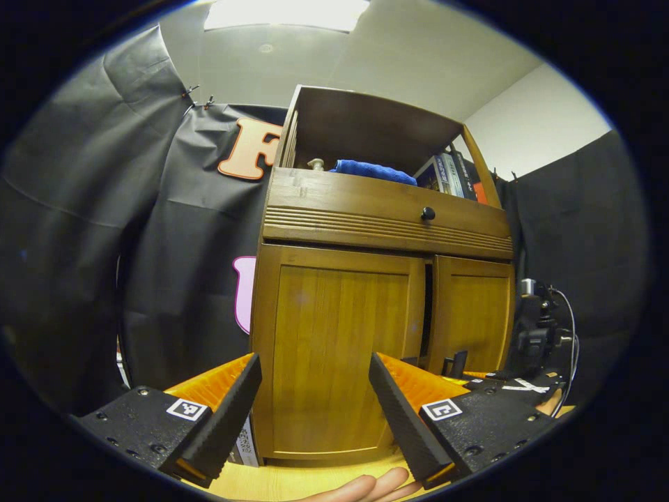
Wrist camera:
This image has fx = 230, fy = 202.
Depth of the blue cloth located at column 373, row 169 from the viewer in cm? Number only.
42.4

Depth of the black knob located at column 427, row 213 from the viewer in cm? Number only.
37.0

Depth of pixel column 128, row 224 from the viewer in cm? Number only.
37.1

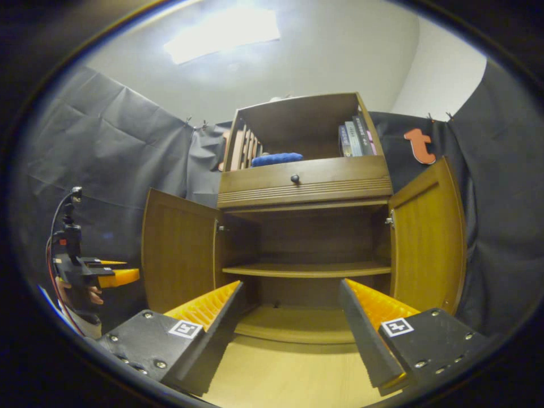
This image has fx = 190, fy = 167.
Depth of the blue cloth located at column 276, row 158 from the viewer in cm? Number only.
62.0

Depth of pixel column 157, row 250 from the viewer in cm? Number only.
36.1

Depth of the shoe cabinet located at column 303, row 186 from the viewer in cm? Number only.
53.1

